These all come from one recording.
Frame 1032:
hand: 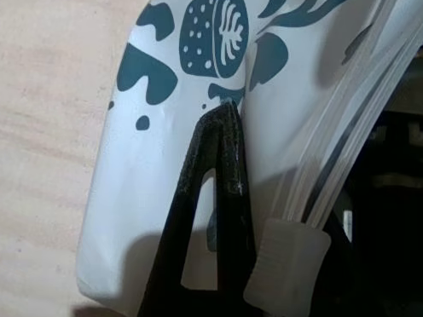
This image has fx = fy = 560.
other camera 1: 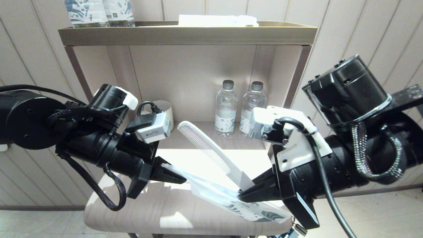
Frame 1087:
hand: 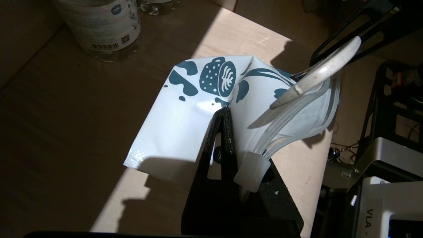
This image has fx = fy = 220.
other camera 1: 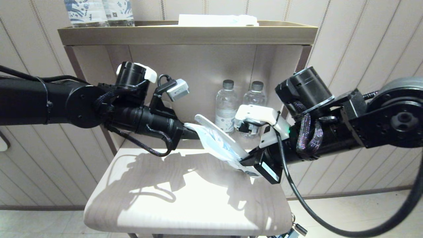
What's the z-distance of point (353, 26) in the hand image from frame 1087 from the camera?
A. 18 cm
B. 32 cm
A
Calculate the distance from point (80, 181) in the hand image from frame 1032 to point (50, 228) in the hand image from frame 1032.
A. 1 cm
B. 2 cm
B
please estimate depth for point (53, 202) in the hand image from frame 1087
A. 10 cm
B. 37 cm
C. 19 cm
C
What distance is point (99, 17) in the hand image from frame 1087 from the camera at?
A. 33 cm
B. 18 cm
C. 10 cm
B
